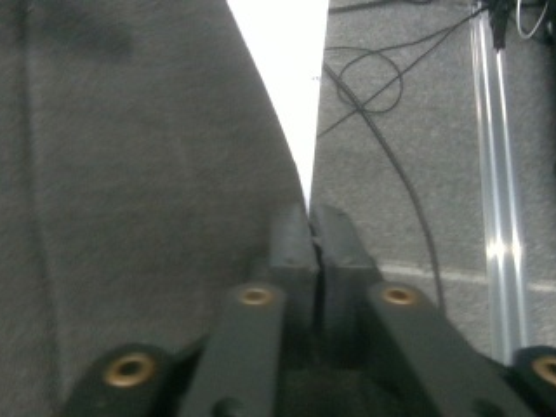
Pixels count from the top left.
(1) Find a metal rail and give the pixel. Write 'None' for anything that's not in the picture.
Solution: (499, 174)
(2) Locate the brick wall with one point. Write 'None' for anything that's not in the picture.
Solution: None
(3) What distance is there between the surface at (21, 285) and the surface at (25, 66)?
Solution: The distance of the surface at (21, 285) from the surface at (25, 66) is about 7.2 cm.
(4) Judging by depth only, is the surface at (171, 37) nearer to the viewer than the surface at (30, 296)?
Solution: No.
